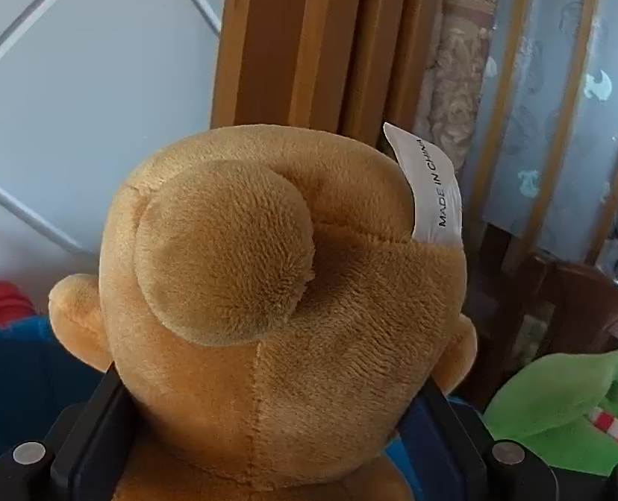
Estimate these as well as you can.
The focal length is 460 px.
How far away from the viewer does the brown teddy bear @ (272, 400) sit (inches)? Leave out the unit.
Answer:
3.2
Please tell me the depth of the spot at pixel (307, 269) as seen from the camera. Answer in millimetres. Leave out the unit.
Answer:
72
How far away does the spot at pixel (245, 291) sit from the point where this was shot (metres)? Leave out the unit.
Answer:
0.068
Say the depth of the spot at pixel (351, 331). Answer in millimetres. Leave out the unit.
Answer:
79
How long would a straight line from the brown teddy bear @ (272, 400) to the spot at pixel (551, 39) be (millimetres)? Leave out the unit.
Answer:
1467
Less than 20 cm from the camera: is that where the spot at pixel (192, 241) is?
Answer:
Yes
